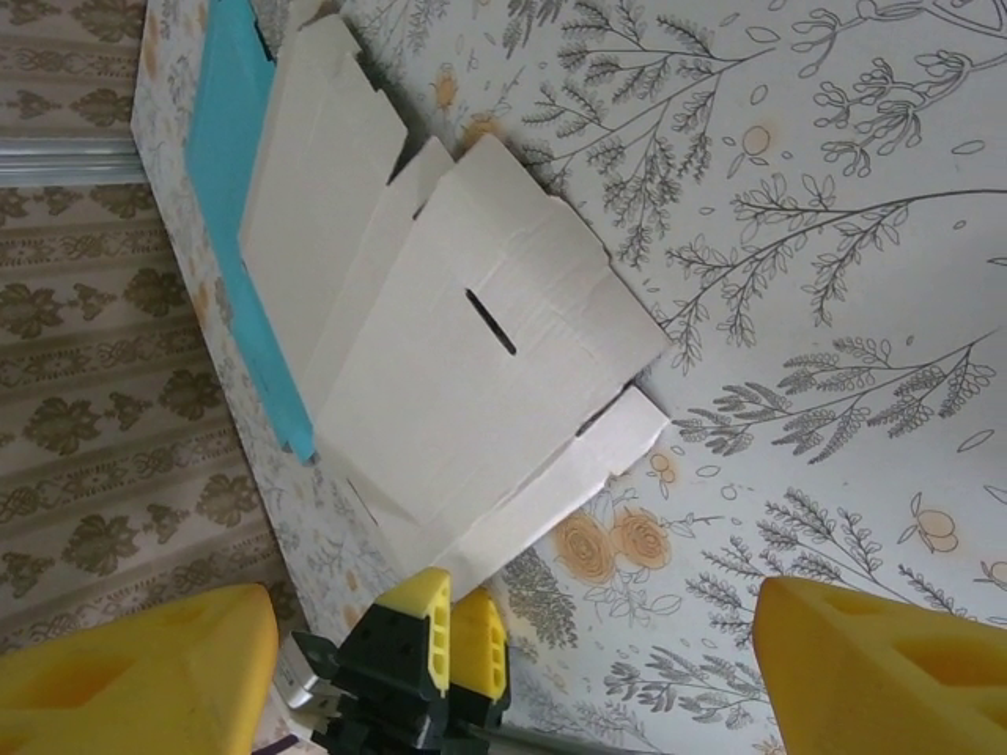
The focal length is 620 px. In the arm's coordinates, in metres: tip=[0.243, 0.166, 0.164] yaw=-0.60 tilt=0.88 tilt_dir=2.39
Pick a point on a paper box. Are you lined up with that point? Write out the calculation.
Paper box: at (463, 337)
Where the gripper would land if lowered straight down: (892, 385)
Error right in the picture ≈ -0.182 m
Error up in the picture ≈ -0.013 m (measured in the arm's xy plane; from this camera angle, the point appears above the landing spot)
Picture right, in the arm's axes = (cos(yaw), sin(yaw)) = (cos(-0.60), sin(-0.60)) = (0.825, -0.565)
Picture up, in the arm's axes = (-sin(yaw), cos(yaw)) = (0.565, 0.825)
Move = error right * picture right + error up * picture up = -0.182 * (0.825, -0.565) + (-0.013) * (0.565, 0.825) = (-0.157, 0.092) m
Target = tip + move = (0.243, 0.166) + (-0.157, 0.092) = (0.086, 0.258) m
Distance to move = sqrt((-0.157)^2 + 0.092^2) = 0.182 m
Lined up (within 0.02 m)? 0.182 >= 0.02, so no
